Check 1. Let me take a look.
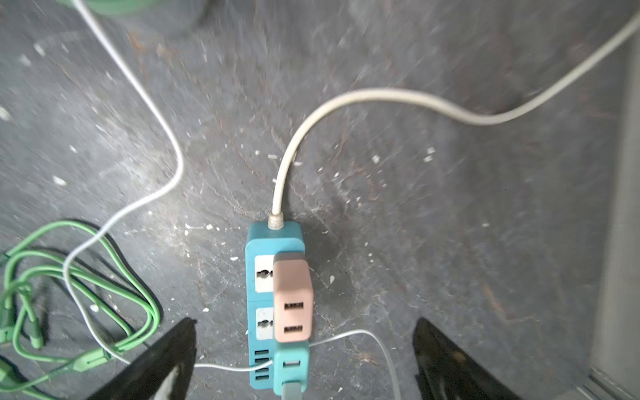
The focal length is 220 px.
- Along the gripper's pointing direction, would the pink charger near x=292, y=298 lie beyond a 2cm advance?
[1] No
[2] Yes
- 2
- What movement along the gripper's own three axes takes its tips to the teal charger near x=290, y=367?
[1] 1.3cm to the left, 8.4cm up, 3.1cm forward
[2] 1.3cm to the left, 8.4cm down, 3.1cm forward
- 2
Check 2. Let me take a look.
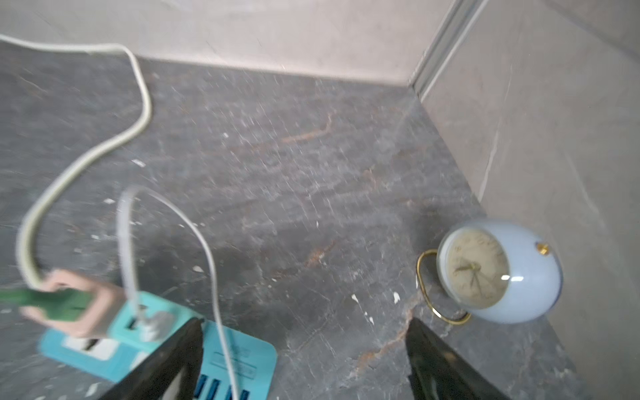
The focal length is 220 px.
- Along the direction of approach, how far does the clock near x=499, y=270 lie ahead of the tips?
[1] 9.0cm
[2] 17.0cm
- 1
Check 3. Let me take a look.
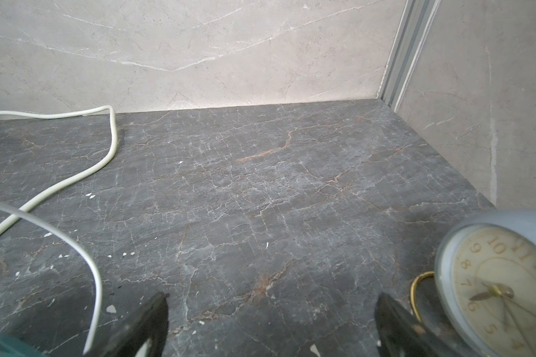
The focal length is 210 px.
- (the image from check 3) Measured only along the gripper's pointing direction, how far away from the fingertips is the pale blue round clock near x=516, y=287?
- 1.9cm
